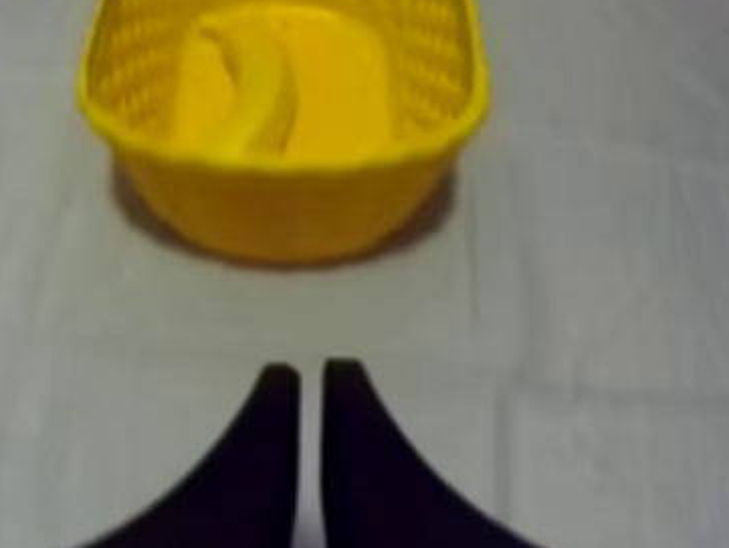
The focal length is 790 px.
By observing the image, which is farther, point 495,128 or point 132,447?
point 495,128

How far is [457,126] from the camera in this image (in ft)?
1.028

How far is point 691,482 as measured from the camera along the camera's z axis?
14.23 inches

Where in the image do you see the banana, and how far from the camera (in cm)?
(257, 85), 42.9 cm

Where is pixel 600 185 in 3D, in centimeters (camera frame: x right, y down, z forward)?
(13.9, -5.2, 44.6)

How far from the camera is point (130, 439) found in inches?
13.23

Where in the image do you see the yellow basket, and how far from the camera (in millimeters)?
(281, 201), 319 millimeters

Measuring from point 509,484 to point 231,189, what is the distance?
18.3cm

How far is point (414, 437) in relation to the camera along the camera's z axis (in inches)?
13.93

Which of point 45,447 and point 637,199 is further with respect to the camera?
point 637,199

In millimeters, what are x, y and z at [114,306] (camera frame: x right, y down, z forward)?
(-121, 16, 367)

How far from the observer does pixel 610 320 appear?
1.316 feet

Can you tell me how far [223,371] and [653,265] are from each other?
24.2 cm

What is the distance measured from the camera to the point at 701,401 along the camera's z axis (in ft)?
1.263

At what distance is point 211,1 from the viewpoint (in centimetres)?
45.1

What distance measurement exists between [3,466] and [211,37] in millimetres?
275

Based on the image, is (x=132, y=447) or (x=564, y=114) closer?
(x=132, y=447)

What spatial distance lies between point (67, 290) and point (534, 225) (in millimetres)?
248

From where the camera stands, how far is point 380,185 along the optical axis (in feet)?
1.044
